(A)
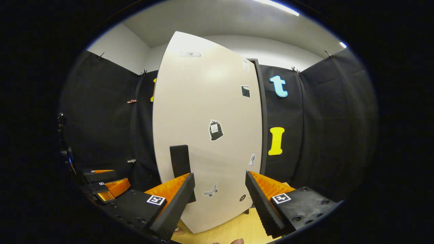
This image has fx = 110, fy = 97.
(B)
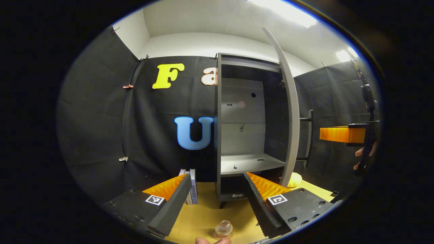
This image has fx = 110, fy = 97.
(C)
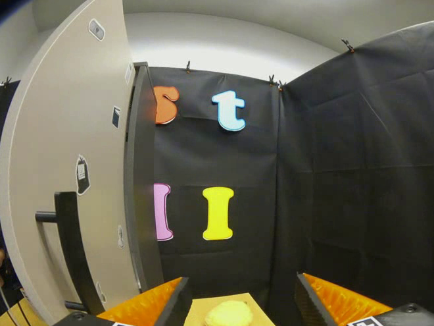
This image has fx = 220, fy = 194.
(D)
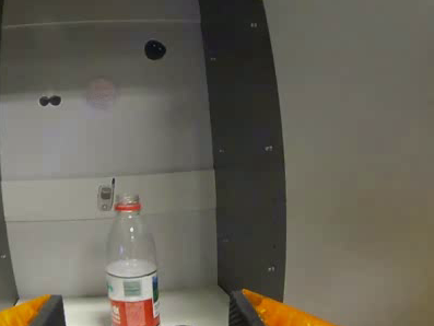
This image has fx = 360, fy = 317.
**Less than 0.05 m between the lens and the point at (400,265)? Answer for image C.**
No.

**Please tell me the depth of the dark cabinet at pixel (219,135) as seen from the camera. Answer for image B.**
Around 0.43 m.

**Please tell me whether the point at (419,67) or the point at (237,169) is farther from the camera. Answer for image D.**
The point at (237,169).

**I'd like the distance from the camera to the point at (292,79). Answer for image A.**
Around 0.23 m.

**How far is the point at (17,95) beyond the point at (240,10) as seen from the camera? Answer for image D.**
Around 0.08 m.

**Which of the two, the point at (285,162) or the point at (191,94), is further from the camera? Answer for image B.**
The point at (191,94).

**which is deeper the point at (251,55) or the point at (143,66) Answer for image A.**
The point at (143,66).

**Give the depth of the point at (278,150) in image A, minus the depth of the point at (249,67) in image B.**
-0.26 m.

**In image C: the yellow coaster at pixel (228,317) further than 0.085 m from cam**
Yes.

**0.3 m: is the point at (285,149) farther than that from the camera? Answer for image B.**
Yes.

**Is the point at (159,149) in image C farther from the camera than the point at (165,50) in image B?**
No.

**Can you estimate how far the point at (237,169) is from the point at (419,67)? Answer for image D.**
Around 0.34 m.

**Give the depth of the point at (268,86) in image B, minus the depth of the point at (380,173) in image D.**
0.46 m.

